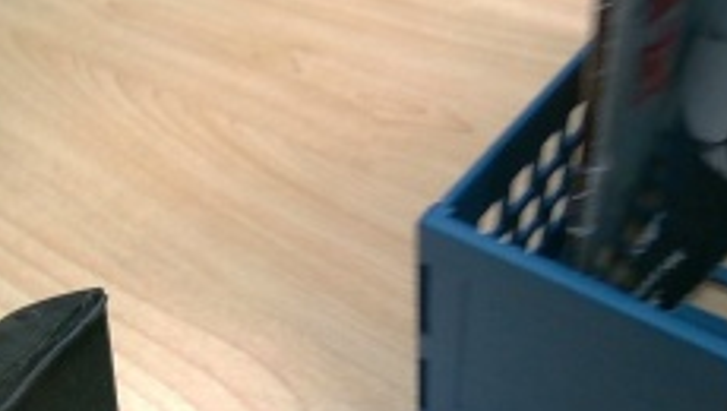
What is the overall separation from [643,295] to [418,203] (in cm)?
9.7

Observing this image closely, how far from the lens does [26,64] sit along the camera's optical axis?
15.06 inches

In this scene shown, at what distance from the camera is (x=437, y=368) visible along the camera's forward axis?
17.4cm

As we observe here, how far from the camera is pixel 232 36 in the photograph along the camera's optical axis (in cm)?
39.1

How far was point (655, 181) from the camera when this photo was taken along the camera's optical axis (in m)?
0.198

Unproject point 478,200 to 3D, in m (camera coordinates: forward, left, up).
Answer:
(0.160, -0.027, 0.001)

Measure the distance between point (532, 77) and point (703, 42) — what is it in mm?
143

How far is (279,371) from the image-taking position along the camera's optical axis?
0.224 m

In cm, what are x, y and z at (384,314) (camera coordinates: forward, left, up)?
(23.9, -0.7, -3.9)

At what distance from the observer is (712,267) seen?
23.7 centimetres

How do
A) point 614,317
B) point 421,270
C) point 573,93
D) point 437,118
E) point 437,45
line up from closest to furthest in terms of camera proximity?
1. point 614,317
2. point 421,270
3. point 573,93
4. point 437,118
5. point 437,45

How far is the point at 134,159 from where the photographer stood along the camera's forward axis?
31.5 centimetres

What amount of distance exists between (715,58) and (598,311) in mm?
128

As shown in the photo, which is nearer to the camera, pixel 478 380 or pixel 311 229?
pixel 478 380

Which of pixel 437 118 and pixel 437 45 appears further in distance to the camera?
pixel 437 45

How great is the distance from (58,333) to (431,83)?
28.6 cm

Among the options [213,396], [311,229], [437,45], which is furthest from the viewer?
[437,45]

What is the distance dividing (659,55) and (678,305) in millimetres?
109

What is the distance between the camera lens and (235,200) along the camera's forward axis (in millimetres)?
289

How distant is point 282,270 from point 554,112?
0.397 ft

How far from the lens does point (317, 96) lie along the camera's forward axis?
0.341 m

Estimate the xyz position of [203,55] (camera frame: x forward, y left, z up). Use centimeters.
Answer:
(37.8, 8.6, 8.0)
